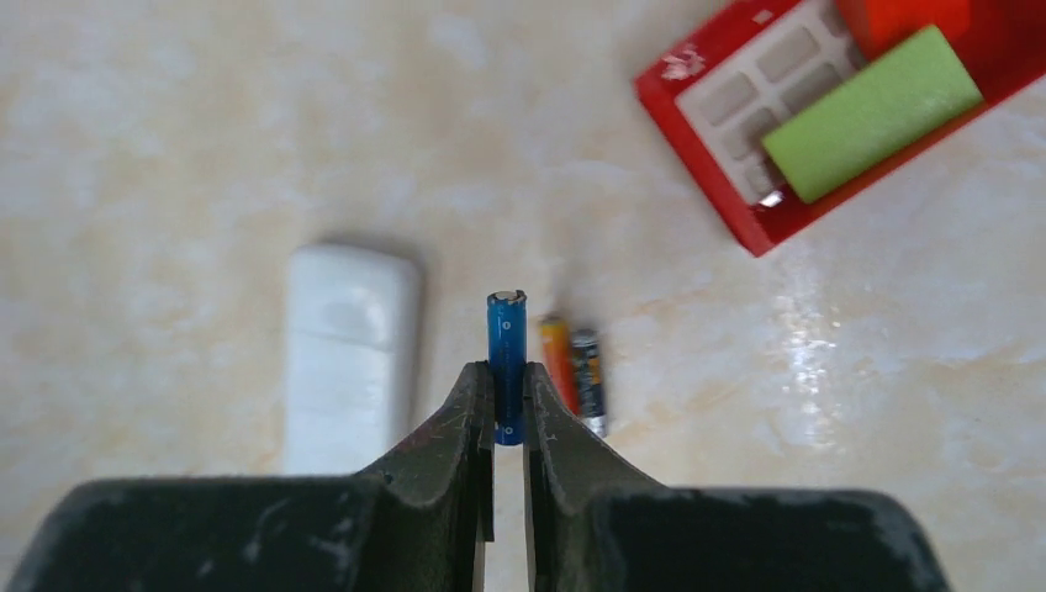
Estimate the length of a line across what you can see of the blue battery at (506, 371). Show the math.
True size ~ 3.8 cm
Edges: (506, 291), (506, 444)
Size in pixels = 444 - 291 = 153 px
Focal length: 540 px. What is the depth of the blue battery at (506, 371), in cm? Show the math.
Depth = focal length * true size / size in pixels = 540 * 3.8 / 153 = 13.4 cm
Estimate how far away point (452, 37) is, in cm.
19.7
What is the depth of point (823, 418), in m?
0.194
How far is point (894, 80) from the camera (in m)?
0.146
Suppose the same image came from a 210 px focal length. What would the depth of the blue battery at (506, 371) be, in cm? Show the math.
Depth = focal length * true size / size in pixels = 210 * 3.8 / 153 = 5.2 cm
